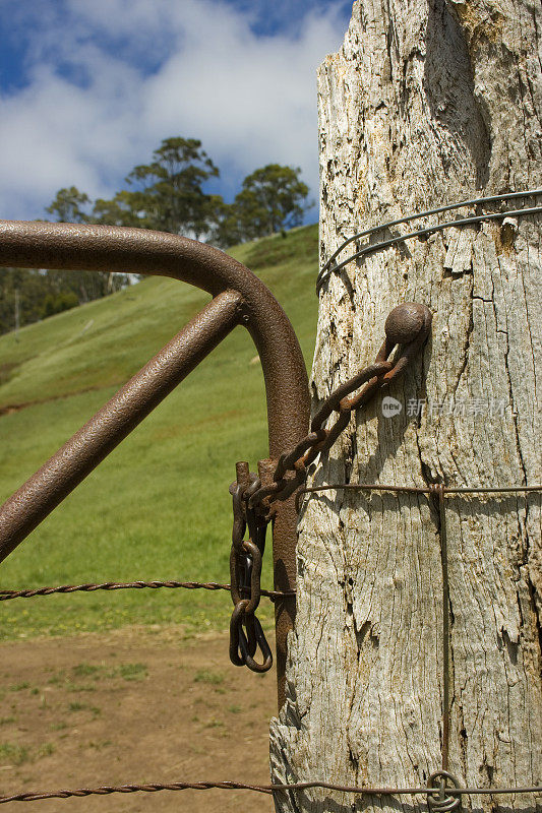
[INFO] camera-to-rusty chain distance: 91.1 cm.
[INFO] depth reading for the spot at pixel (459, 202): 81.5 cm.
[INFO] the rusty chain at (294, 476)–the spot at pixel (430, 511) distance: 14.6 cm.
[INFO] the spot at pixel (262, 492) z-depth: 89.9 cm.
[INFO] 3D dist the spot at pixel (487, 454) to the spot at pixel (262, 492): 20.2 cm.
